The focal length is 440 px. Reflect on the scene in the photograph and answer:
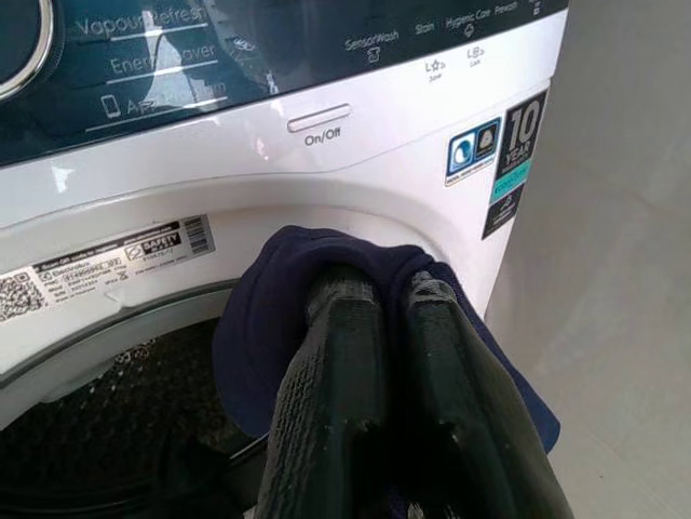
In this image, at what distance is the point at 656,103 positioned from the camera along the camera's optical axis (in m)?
0.340

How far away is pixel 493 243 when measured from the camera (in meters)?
0.352

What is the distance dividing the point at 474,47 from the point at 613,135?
0.755 ft

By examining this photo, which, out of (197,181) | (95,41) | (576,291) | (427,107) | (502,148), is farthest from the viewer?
(576,291)

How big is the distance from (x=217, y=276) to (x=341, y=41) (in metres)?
0.129

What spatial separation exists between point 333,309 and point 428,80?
17.3 cm

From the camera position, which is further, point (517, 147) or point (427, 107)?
point (517, 147)

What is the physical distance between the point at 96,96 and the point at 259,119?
0.058m

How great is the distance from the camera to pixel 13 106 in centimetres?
13.1

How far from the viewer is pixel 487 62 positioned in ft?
0.763

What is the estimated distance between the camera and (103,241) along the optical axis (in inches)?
7.10

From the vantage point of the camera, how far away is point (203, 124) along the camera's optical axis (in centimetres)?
16.6

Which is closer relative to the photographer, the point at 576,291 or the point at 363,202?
the point at 363,202

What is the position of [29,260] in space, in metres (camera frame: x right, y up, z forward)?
(-0.124, -0.002, 0.167)

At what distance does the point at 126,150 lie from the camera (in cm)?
15.6

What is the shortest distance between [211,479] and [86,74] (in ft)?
1.597

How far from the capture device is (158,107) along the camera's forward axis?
155mm

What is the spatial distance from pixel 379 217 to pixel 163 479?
42.4 centimetres

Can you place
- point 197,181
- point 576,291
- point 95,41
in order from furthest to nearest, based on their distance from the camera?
point 576,291, point 197,181, point 95,41

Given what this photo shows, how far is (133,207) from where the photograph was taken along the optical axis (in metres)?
0.172

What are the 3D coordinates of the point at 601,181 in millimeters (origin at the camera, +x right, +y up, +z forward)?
(236, 68, 407)

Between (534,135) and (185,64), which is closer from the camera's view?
(185,64)

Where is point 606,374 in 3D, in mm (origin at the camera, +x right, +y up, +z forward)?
(289, -136, 488)
